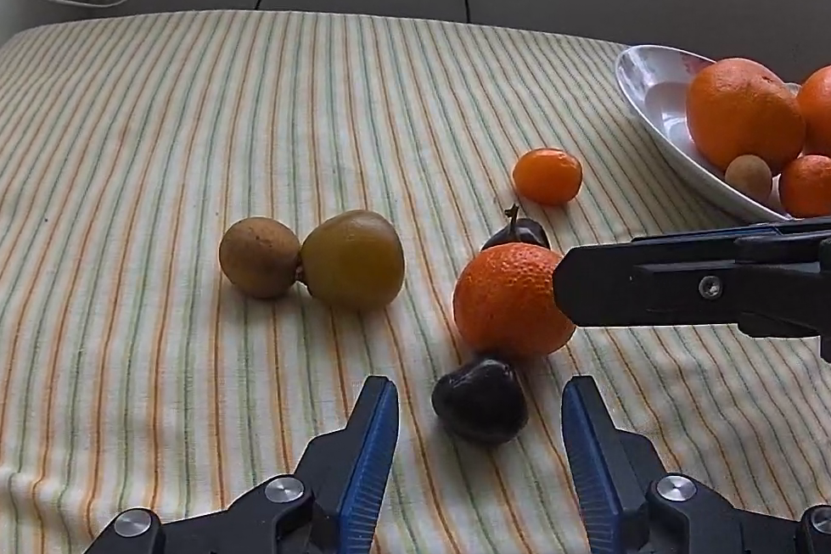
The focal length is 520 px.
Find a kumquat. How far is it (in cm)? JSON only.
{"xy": [547, 177], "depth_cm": 21.5}
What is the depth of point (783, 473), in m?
0.150
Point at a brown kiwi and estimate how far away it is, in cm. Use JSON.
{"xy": [260, 258], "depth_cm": 14.9}
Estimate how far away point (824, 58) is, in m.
0.660
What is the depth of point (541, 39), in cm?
35.6
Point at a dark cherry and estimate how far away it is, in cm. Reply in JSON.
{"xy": [479, 400], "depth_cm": 13.1}
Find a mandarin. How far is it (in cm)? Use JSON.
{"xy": [513, 298], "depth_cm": 14.2}
